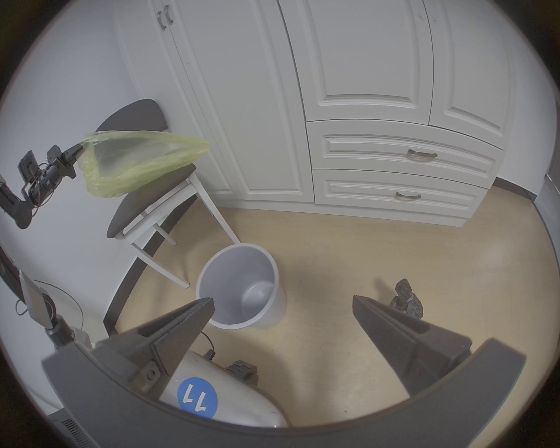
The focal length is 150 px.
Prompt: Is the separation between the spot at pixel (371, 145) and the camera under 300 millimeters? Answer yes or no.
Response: no

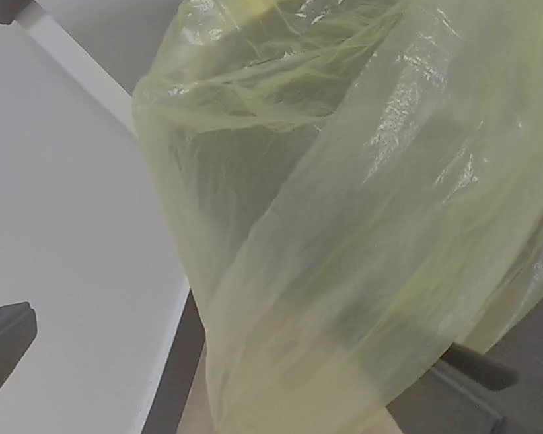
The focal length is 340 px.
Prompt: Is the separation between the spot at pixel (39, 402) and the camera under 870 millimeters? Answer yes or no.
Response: yes

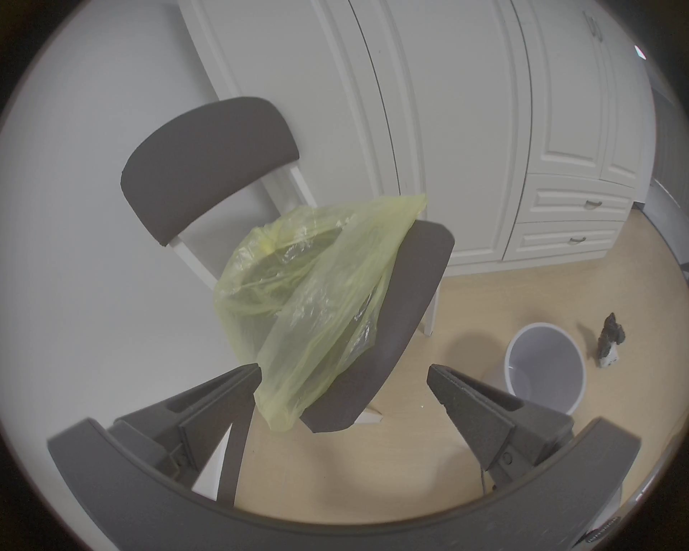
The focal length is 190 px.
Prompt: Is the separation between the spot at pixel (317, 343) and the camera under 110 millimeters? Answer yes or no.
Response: no

